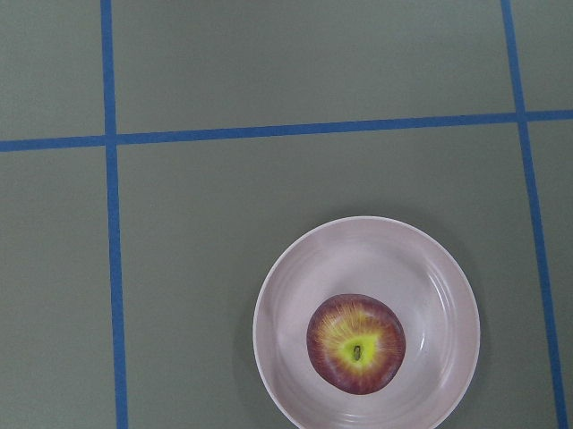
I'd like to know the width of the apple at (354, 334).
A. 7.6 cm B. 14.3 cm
A
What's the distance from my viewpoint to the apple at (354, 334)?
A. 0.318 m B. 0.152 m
A
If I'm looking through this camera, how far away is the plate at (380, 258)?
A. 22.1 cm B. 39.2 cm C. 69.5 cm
B
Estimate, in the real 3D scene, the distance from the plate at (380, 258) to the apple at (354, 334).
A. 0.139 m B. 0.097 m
B
